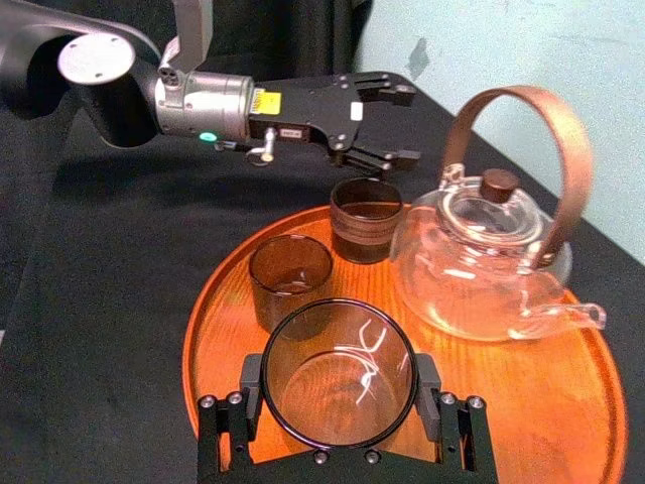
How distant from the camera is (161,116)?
33.6 centimetres

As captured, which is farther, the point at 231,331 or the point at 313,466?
the point at 231,331

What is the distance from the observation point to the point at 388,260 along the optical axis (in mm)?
398

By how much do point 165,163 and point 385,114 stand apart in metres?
0.355

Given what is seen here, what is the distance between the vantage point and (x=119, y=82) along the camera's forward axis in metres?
0.311

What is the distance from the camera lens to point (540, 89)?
0.825 feet

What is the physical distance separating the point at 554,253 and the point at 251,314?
240 mm

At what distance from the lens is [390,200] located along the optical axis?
0.404m

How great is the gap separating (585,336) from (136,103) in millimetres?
422

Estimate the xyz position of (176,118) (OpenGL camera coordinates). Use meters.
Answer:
(-0.126, 0.111, -0.336)

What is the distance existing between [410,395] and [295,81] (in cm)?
72.2

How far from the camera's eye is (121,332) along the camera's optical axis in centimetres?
33.5

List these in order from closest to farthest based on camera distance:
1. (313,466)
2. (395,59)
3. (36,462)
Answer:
(313,466)
(36,462)
(395,59)

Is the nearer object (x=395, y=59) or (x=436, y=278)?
(x=436, y=278)

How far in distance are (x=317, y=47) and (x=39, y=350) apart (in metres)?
0.836

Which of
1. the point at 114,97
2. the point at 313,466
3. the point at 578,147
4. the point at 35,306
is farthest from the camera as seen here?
the point at 35,306

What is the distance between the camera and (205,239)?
0.424 meters

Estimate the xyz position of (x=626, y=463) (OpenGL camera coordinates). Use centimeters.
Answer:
(20.0, -14.2, -26.1)

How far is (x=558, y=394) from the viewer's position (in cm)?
29.2

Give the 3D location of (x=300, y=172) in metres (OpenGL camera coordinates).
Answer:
(-0.031, 0.099, -0.522)

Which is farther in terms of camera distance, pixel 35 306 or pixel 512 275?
pixel 35 306

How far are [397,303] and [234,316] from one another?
0.146 m

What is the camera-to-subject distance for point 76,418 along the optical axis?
0.922ft
